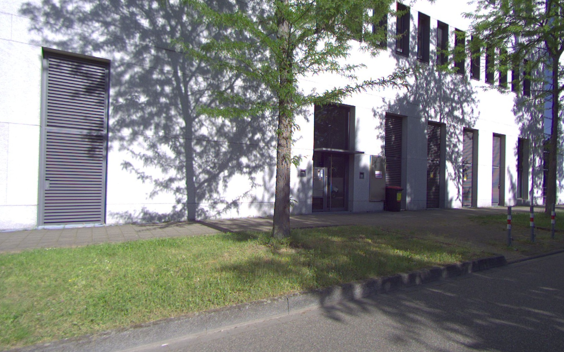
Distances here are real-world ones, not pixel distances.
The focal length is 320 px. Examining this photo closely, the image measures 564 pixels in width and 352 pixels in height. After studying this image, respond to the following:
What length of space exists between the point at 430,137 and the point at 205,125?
11769 millimetres

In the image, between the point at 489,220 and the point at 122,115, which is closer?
the point at 122,115

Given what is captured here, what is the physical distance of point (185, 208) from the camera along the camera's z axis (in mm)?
9640

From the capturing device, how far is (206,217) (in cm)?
992

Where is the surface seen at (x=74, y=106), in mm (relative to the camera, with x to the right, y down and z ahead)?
(-5499, -1780, 8354)

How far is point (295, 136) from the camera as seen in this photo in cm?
1169

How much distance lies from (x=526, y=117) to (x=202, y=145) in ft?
71.8

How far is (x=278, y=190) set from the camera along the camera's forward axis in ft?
19.7

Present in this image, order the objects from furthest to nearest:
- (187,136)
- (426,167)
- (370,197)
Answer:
(426,167) → (370,197) → (187,136)

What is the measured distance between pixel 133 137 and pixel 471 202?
1771cm

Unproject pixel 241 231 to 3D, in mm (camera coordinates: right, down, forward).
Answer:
(-949, 1260, 7478)

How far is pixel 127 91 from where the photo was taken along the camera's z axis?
881cm

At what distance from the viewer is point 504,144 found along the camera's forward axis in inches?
774

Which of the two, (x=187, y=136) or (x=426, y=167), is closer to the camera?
(x=187, y=136)

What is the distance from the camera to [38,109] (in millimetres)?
8020

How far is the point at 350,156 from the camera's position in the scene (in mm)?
13275

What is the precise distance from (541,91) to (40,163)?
18.4m

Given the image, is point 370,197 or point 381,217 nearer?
point 381,217

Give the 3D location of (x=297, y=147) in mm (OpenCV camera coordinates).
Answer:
(566, -1020, 11740)

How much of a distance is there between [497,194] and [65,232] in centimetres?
2207

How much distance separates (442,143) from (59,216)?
16.5 meters

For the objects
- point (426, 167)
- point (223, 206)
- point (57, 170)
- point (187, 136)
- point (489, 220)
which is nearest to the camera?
point (57, 170)

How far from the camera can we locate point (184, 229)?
25.2 feet
